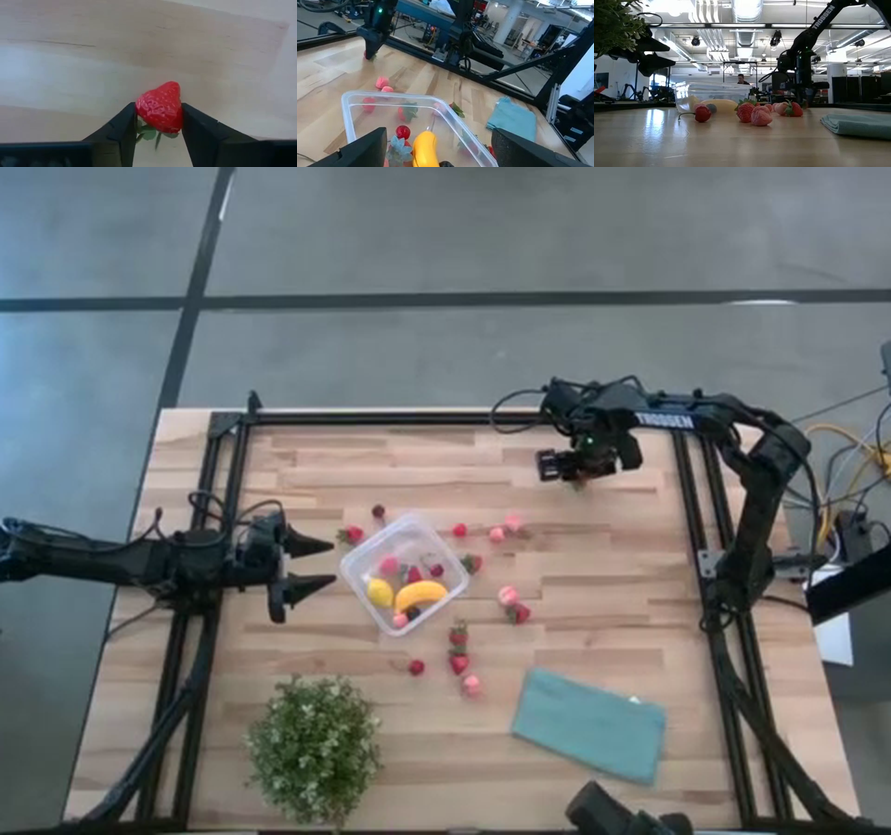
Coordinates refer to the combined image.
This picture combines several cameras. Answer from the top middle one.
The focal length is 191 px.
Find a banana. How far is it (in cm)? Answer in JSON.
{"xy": [426, 150], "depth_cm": 25.6}
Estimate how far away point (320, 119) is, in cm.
30.4
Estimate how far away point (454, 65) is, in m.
0.700
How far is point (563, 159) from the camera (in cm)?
6.8
